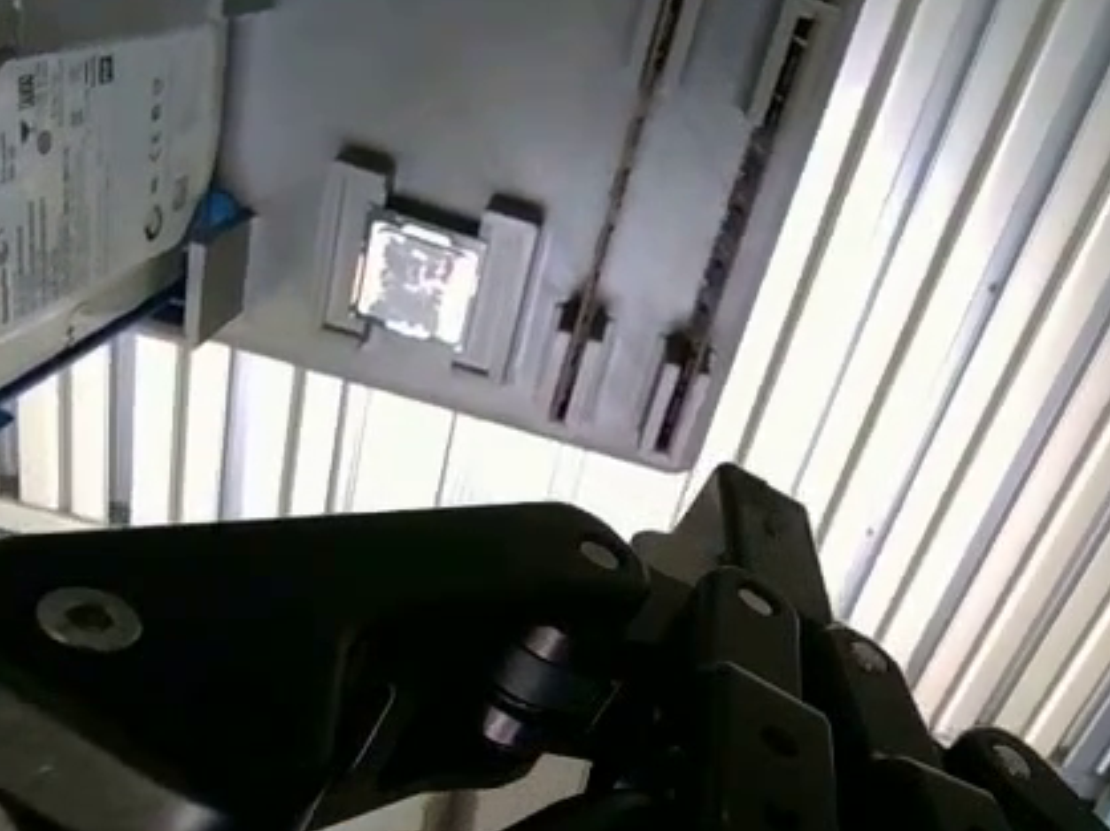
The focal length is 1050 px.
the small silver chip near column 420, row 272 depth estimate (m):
0.326
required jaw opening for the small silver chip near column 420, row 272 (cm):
3.7
